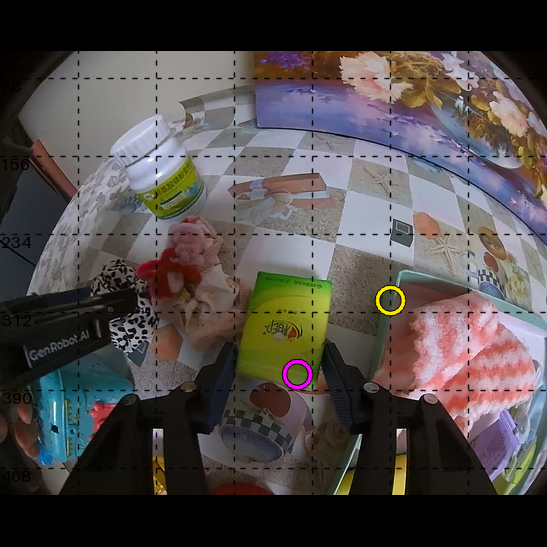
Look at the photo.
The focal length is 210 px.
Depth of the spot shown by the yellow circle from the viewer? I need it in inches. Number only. 4.2
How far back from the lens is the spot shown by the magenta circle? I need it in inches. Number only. 4.1
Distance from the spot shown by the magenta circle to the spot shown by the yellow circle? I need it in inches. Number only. 2.6
